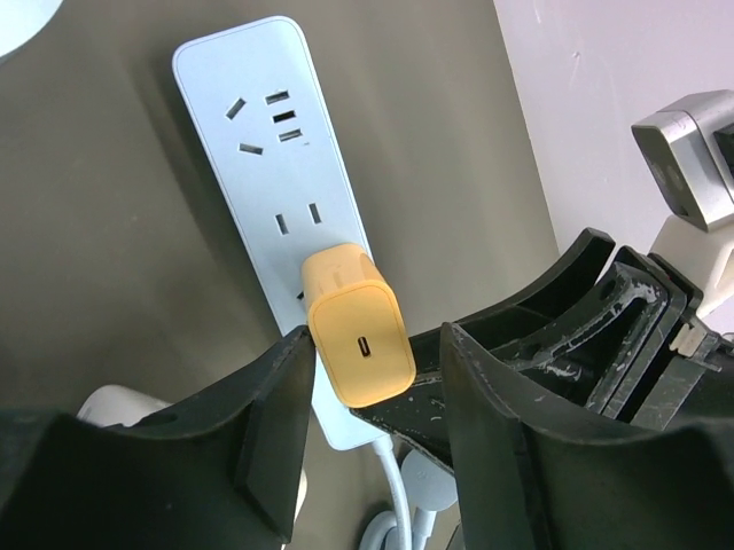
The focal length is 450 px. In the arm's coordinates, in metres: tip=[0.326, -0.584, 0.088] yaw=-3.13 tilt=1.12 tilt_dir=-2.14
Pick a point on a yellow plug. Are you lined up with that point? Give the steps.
Yellow plug: at (356, 320)
Going straight down, the gripper lands at: (264, 319)
Offset right in the image ≈ -0.014 m, ignoring height (the point only appears right of the landing spot because of the viewpoint)
Offset up in the image ≈ 0.006 m
Image right, in the arm's axes = (cos(yaw), sin(yaw)) = (cos(-3.13), sin(-3.13)) = (-1.000, -0.012)
Image up, in the arm's axes = (-sin(yaw), cos(yaw)) = (0.012, -1.000)
Move = offset right · image right + offset up · image up = -0.014 · (-1.000, -0.012) + 0.006 · (0.012, -1.000) = (0.014, -0.006) m
New position = tip + move = (0.326, -0.584) + (0.014, -0.006) = (0.340, -0.590) m
Length of the move = √(0.014² + (-0.006)²) = 0.015 m
Lined up (within 0.02 m)? 0.015 < 0.02, so yes
